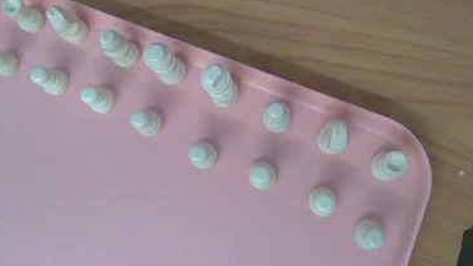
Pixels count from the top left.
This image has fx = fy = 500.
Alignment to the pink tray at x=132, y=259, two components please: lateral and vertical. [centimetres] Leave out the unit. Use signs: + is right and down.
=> (-5.5, +16.2)
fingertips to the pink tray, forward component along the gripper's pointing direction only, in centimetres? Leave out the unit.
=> 14.3
